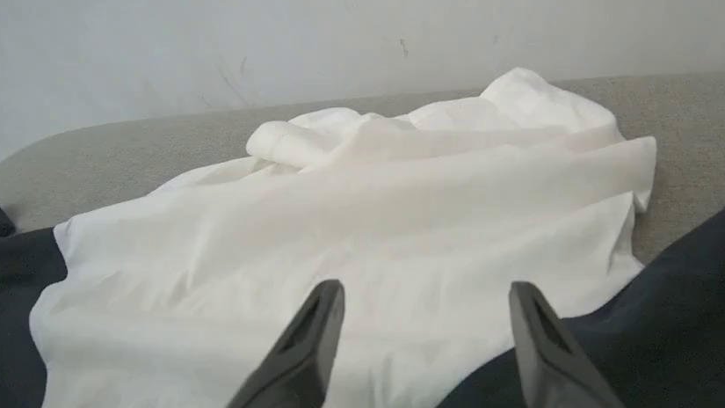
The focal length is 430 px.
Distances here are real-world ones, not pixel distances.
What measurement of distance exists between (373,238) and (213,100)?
53.1cm

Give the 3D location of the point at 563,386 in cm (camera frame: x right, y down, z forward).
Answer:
(3.7, 3.4, 7.4)

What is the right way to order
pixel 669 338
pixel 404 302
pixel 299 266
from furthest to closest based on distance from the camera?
pixel 299 266 > pixel 404 302 > pixel 669 338

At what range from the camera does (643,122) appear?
0.895 feet

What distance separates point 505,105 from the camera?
0.328m

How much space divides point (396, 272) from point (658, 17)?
0.397 m

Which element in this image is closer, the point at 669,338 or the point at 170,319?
the point at 669,338

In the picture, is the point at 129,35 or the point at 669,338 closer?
the point at 669,338

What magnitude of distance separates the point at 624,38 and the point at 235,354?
18.15 inches

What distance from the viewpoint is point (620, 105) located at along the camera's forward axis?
29.9 cm

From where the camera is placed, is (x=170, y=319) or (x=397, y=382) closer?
(x=397, y=382)

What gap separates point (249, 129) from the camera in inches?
16.65

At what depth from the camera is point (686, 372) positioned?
131 millimetres

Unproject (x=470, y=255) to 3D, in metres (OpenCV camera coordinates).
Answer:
(0.052, 0.025, 0.205)

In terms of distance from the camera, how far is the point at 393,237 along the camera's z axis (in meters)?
0.229

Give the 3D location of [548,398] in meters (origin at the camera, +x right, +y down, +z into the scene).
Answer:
(0.035, 0.037, 0.076)

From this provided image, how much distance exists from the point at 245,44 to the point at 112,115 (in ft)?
1.057

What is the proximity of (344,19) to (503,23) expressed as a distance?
0.183 metres

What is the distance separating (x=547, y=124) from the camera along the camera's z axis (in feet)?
0.936

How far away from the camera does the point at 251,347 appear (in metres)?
0.214

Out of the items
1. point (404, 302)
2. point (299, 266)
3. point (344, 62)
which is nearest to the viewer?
point (404, 302)

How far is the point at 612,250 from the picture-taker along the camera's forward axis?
0.183 metres

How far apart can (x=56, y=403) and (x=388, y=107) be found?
0.306 meters
